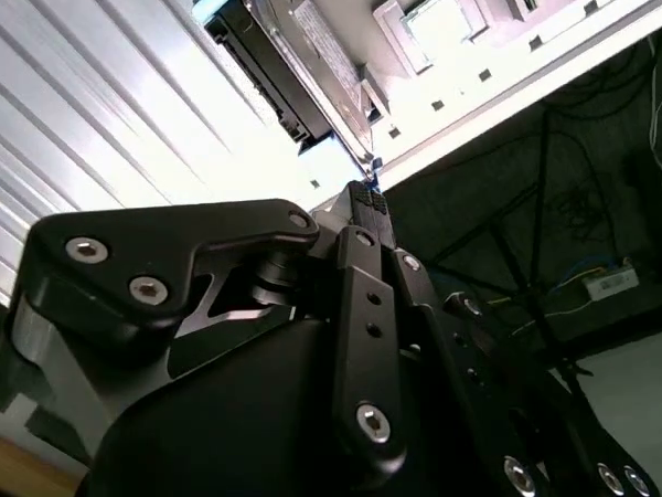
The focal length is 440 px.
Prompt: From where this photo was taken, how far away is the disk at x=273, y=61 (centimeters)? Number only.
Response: 18.1

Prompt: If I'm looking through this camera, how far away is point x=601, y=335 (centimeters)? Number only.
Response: 157.0

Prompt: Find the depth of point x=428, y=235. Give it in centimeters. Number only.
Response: 137.9

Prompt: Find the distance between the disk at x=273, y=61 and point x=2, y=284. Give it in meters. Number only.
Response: 0.448

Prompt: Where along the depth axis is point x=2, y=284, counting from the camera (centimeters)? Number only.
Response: 46.3

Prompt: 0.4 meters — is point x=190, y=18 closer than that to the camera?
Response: Yep

